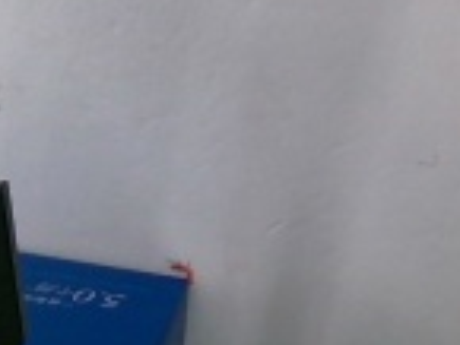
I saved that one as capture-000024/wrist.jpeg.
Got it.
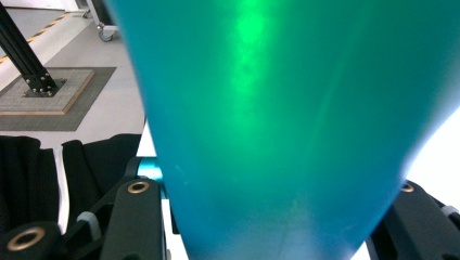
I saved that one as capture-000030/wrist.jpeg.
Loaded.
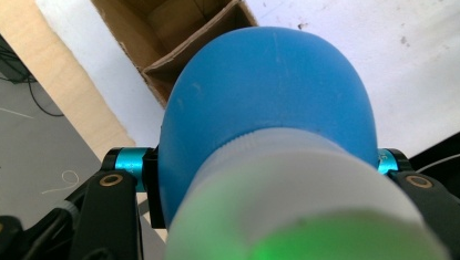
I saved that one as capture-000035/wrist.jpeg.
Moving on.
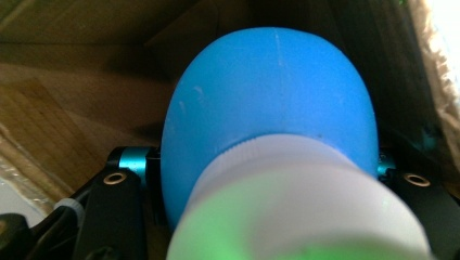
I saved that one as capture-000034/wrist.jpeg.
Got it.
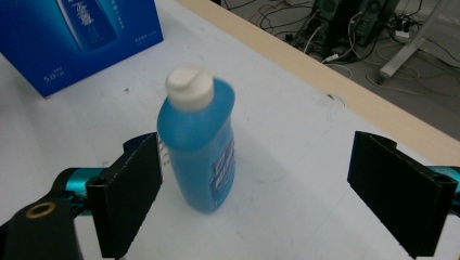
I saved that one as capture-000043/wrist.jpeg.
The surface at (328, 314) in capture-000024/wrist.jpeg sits 27.0 centimeters from the camera.
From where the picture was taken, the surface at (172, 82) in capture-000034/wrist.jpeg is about 21.7 centimeters away.
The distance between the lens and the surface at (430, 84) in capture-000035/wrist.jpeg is 34.7 centimeters.
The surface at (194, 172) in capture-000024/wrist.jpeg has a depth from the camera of 26.2 centimeters.
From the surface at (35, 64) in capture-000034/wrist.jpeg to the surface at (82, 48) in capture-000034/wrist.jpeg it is 3.7 centimeters.
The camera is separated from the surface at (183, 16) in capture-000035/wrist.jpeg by 33.8 centimeters.
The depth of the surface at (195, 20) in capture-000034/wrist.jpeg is 20.2 centimeters.
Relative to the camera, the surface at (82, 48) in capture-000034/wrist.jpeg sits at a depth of 11.1 centimeters.
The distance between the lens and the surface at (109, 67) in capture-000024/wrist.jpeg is 25.5 centimeters.
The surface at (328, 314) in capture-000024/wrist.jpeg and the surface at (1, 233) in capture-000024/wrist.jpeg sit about 19.3 centimeters from each other.
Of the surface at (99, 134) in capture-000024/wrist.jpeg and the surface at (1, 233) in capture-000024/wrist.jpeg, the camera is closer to the surface at (1, 233) in capture-000024/wrist.jpeg.
